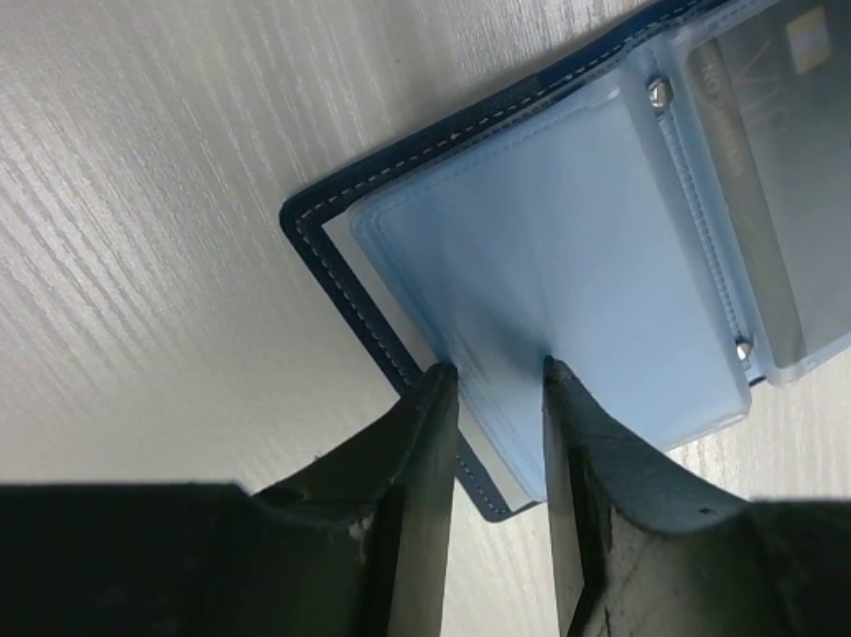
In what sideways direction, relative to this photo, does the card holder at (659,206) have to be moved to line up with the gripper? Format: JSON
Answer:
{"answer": "left"}
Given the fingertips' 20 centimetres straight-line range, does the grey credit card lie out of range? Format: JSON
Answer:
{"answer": false}
